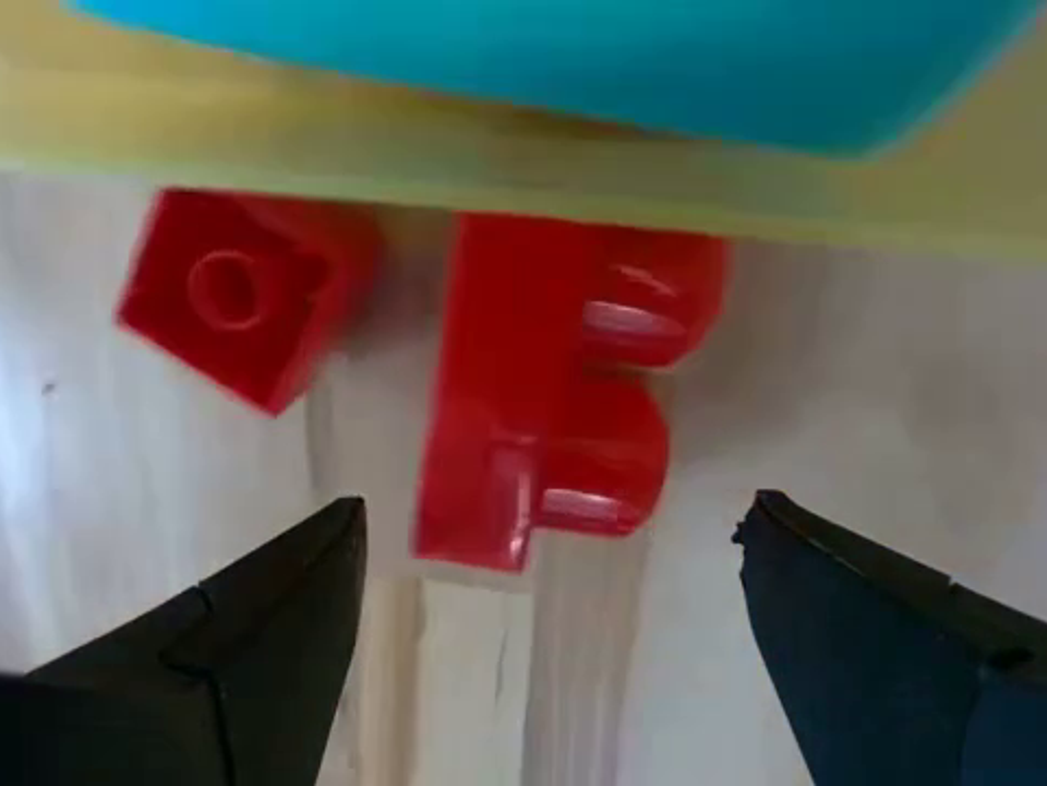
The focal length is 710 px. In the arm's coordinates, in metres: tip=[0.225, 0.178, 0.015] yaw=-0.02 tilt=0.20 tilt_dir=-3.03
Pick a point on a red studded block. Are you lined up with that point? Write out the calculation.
Red studded block: at (542, 415)
Going straight down, the gripper lands at: (549, 522)
Gap right in the picture ~ -0.001 m
Gap up in the picture ~ 0.018 m
Picture right, in the arm's axes = (cos(yaw), sin(yaw)) = (cos(-0.02), sin(-0.02)) = (1.000, -0.020)
Picture up, in the arm's axes = (-sin(yaw), cos(yaw)) = (0.020, 1.000)
Move = gap right * picture right + gap up * picture up = -0.001 * (1.000, -0.020) + 0.018 * (0.020, 1.000) = (-0.001, 0.018) m
Goal = tip + move = (0.225, 0.178) + (-0.001, 0.018) = (0.224, 0.196) m
Distance to move = sqrt((-0.001)**2 + 0.018**2) = 0.018 m
Lined up (within 0.02 m)? 0.018 < 0.02, so yes
